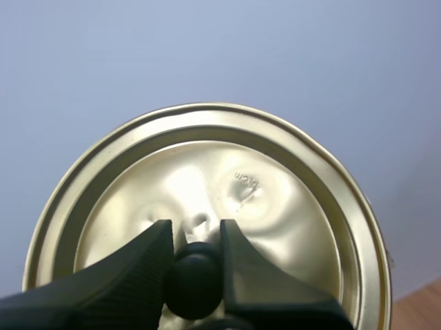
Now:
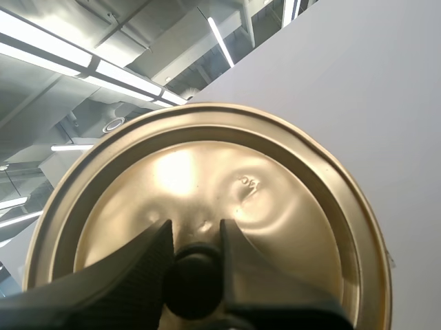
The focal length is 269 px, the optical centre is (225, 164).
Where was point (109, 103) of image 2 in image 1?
out of view
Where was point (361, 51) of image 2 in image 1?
out of view
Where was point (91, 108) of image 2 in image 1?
out of view
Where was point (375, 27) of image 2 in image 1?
out of view
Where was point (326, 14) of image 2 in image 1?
out of view
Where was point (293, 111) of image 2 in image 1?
out of view
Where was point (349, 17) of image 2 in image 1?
out of view
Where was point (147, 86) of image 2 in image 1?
out of view
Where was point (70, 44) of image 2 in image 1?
out of view
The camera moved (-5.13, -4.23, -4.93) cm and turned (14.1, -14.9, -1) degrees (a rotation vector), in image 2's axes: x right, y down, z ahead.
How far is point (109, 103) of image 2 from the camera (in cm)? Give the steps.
Same point in image 1: out of view, so can't triangulate
Depth ≈ 114.5 cm
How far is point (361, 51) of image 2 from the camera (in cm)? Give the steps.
Same point in image 1: out of view, so can't triangulate
Depth ≈ 28.4 cm
